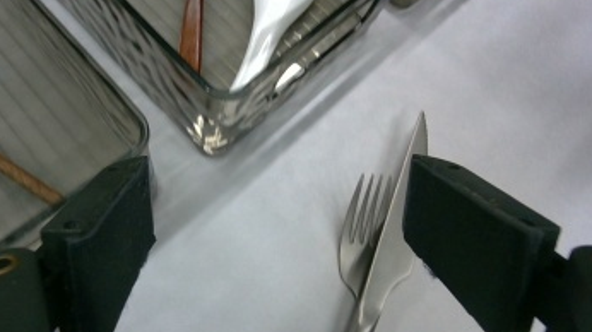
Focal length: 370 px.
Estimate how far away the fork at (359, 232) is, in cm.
21.7
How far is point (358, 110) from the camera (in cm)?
23.6
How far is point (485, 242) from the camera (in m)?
0.07
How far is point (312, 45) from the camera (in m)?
0.16
